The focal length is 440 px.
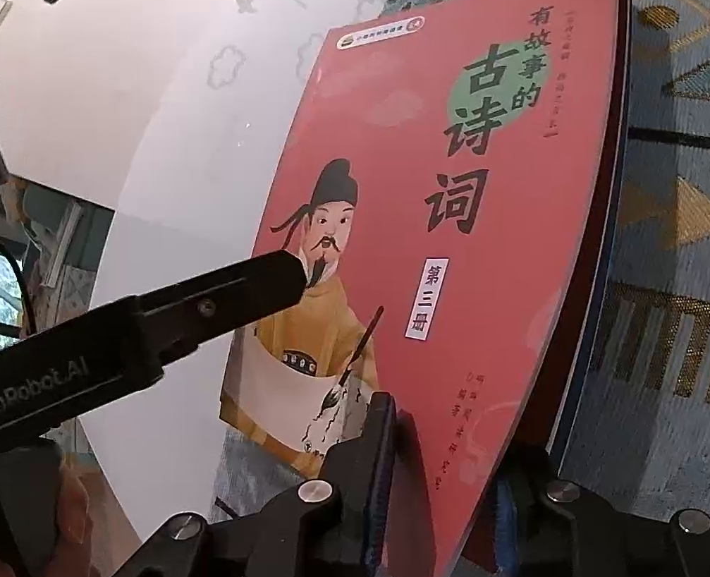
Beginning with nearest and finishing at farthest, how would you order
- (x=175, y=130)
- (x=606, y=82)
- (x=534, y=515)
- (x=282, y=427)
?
(x=534, y=515), (x=606, y=82), (x=282, y=427), (x=175, y=130)

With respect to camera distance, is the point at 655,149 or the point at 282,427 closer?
the point at 655,149

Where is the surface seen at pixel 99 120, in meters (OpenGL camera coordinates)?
(-0.759, 0.475, -1.031)

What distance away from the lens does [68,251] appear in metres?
1.246

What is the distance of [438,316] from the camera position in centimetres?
11.6

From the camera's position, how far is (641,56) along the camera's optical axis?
12.0cm

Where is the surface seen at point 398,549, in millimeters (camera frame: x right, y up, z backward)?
(9, -70, -102)

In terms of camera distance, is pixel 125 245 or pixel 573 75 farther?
pixel 125 245

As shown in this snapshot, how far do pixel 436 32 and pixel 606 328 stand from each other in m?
0.135

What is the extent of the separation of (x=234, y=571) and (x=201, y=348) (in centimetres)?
21.5

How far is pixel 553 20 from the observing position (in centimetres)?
11.6

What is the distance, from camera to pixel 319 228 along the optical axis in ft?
0.566

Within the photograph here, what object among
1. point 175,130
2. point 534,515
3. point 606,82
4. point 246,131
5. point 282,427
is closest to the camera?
point 534,515

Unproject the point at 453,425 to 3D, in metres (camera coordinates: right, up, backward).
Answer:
(0.023, -0.033, -0.099)

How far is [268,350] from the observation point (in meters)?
0.176

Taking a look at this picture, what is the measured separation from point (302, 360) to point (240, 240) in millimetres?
128

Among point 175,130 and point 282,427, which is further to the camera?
point 175,130

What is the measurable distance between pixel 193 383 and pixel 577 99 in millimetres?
261

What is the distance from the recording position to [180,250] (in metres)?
0.321

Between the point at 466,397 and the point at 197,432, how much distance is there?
0.690ft

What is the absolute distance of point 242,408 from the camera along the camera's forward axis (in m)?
0.184

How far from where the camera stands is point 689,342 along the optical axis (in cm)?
9.6

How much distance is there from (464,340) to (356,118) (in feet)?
0.374
